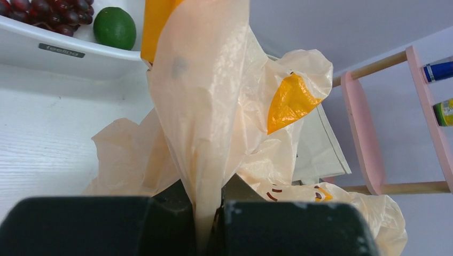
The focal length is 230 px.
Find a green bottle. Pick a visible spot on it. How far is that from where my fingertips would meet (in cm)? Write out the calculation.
Where the fingertips would meet: at (217, 157), depth: about 14.9 cm
Green bottle: at (442, 108), depth: about 55.3 cm
Forward = object depth - fingertip depth = 55.3 - 14.9 = 40.4 cm
Right of the fingertips: about 53.1 cm
Down from the fingertips: about -7.3 cm
Distance = sqrt(forward^2 + right^2 + down^2) = sqrt(40.4^2 + 53.1^2 + (-7.3)^2) = 67.1 cm
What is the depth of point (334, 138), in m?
0.530
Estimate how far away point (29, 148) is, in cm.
31.2
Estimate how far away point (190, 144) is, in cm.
7.6
